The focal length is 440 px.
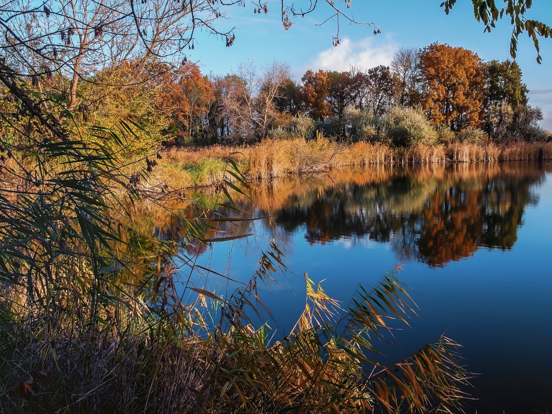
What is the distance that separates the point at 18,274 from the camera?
2239 mm

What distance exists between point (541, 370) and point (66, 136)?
453 centimetres

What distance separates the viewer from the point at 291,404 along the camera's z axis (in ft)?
8.49

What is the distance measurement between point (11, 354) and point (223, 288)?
129 inches

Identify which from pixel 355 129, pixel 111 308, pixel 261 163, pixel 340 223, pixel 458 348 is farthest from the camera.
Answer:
pixel 355 129

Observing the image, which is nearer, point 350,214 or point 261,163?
point 350,214

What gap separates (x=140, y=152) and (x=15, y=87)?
873 cm

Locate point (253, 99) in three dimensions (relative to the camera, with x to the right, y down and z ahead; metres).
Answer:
(-1.50, -7.29, 29.65)

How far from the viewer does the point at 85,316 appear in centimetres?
303

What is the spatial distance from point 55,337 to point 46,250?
0.55 metres

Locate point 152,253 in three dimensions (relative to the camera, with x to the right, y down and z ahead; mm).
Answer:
(-884, 336, 3142)

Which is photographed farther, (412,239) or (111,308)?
(412,239)

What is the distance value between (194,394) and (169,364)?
0.75 feet

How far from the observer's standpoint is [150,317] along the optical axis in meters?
3.79

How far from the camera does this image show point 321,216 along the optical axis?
39.7 feet

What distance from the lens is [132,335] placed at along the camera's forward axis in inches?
118

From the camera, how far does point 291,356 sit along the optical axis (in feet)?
8.88

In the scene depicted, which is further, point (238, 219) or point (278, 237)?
point (278, 237)

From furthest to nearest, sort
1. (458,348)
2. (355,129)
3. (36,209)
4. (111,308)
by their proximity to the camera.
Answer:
1. (355,129)
2. (458,348)
3. (111,308)
4. (36,209)

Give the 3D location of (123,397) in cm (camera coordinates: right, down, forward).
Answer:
(-85, 106, 245)

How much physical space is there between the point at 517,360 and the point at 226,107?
26.0 metres

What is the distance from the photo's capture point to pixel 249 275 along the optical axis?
6653 millimetres

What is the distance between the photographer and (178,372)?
244cm
